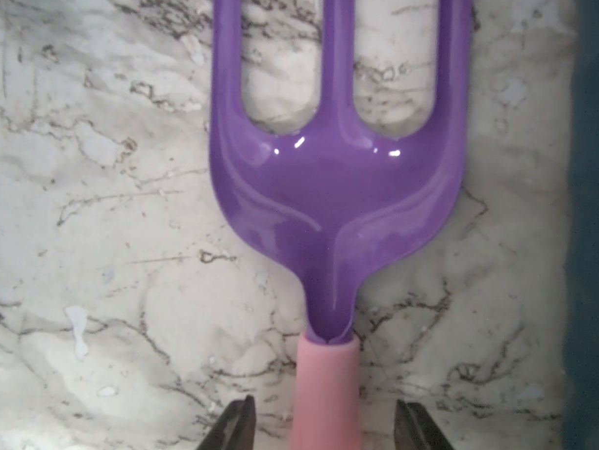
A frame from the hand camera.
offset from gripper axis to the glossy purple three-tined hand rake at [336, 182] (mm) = 4 right and 57 up
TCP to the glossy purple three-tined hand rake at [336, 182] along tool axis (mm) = 23
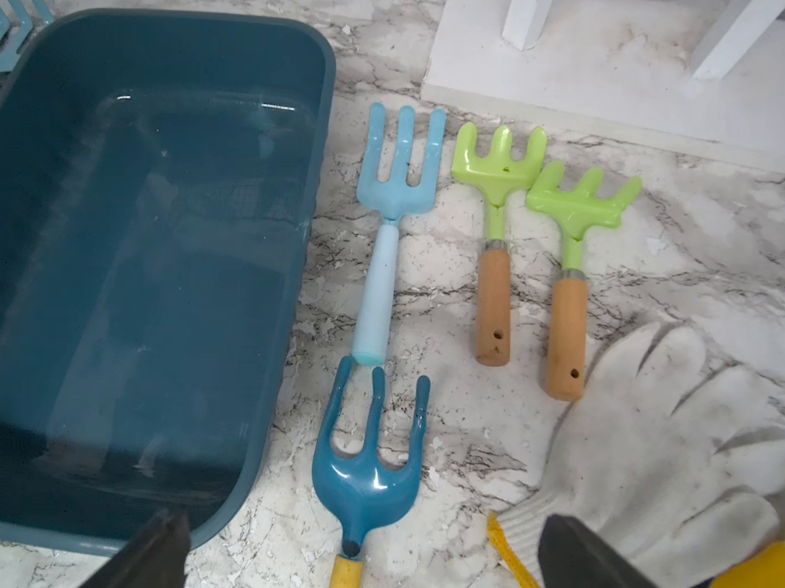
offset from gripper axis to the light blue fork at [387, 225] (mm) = 24 right and 12 up
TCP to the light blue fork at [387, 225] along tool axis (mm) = 238
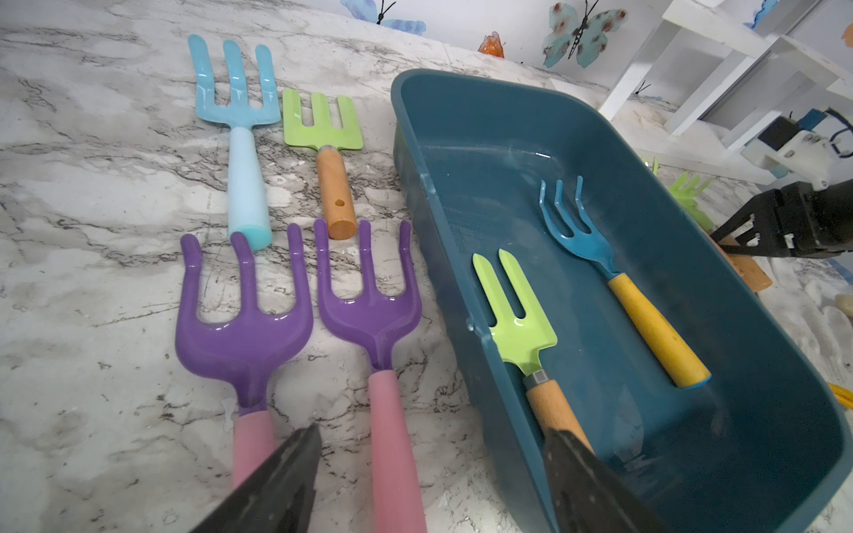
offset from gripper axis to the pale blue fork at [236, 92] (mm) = 178 left and 102 up
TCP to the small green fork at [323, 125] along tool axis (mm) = 253
